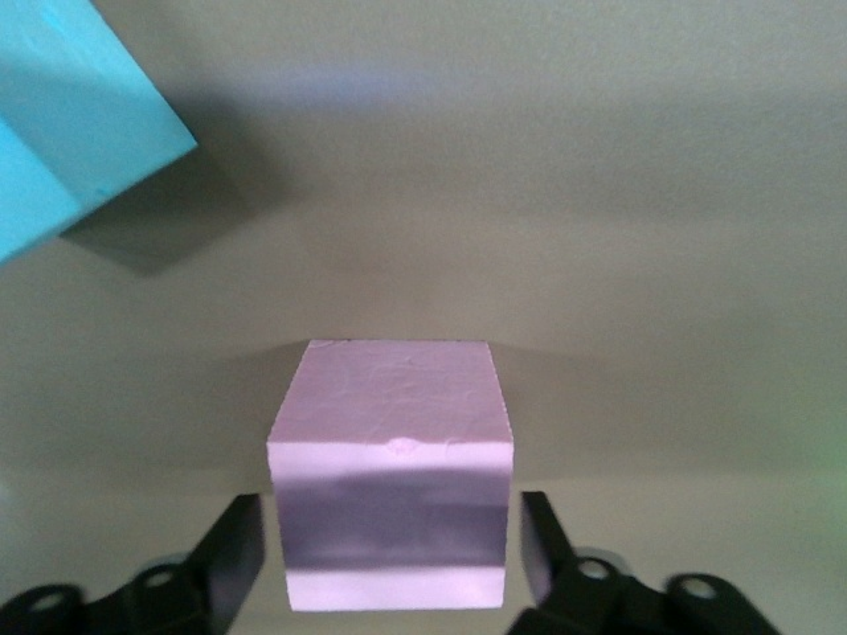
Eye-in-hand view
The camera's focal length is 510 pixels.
Input: Swiping on a touchscreen showing this image from the pink block seen at x=389, y=463 straight over to the blue block seen at x=68, y=119, would the swipe go right or left?
A: left B: right
Output: A
Input: Scanning the image column by column from left to right, which do you reach first, the blue block seen at x=68, y=119 or the pink block seen at x=389, y=463?
A: the blue block B: the pink block
Output: A
Input: If you swept your eyes down from the top edge of the picture, which of the pink block seen at x=389, y=463 or the blue block seen at x=68, y=119 would you come to first?
A: the pink block B: the blue block
Output: B
Input: If a horizontal line swept down the image from its top edge, which would it touch first, the blue block seen at x=68, y=119 or the pink block seen at x=389, y=463?
A: the blue block B: the pink block
Output: A
